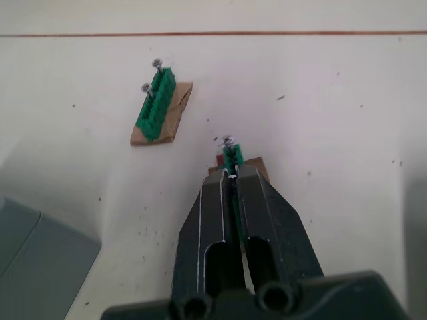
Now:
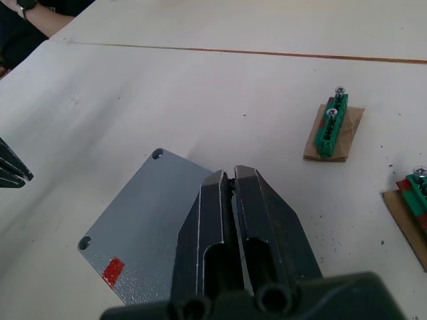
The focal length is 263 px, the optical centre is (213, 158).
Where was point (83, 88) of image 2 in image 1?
out of view
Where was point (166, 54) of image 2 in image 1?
out of view
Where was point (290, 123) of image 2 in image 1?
[118, 108]
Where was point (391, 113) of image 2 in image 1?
[219, 84]
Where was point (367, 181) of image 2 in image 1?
[193, 158]
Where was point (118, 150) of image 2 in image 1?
out of view
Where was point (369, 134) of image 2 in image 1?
[197, 108]
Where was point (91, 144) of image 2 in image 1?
out of view
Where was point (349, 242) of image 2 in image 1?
[173, 230]
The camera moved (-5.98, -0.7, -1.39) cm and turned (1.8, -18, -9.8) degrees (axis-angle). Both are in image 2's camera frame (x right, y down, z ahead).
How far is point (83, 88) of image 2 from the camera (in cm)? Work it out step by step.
Same point in image 1: out of view, so can't triangulate
Estimated depth ≈ 32.4 cm
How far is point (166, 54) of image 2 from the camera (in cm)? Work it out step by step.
Same point in image 1: out of view, so can't triangulate
Estimated depth ≈ 32.1 cm
